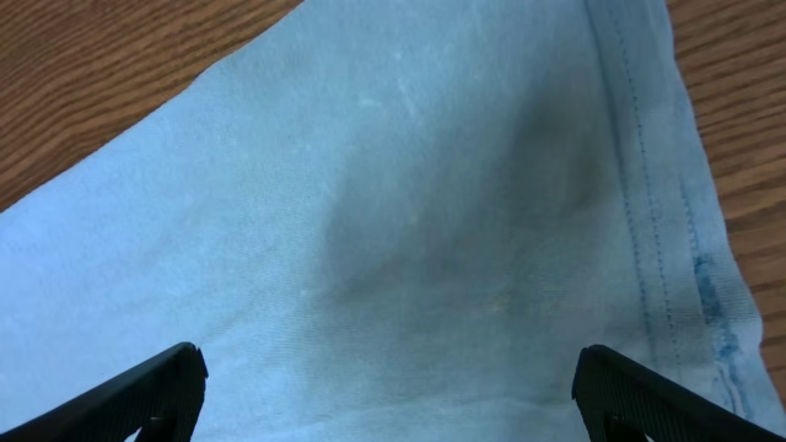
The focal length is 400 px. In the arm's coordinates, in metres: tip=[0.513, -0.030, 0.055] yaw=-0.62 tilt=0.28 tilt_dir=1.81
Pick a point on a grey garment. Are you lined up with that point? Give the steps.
Grey garment: pixel (408, 213)
Going straight down, the gripper lands at: (423, 275)
Gap right in the picture ≈ -0.007 m
Gap up in the picture ≈ 0.023 m
Picture right, in the arm's axes = (cos(yaw), sin(yaw)) = (cos(-0.62), sin(-0.62)) = (0.814, -0.581)
Picture up, in the arm's axes = (-sin(yaw), cos(yaw)) = (0.581, 0.814)
Move = gap right × picture right + gap up × picture up = -0.007 × (0.814, -0.581) + 0.023 × (0.581, 0.814) = (0.008, 0.023) m
Goal = tip + move = (0.513, -0.030) + (0.008, 0.023) = (0.521, -0.007) m
Distance to move = √(0.008² + 0.023²) = 0.024 m
Lined up (within 0.02 m)? 0.024 ≥ 0.02, so no
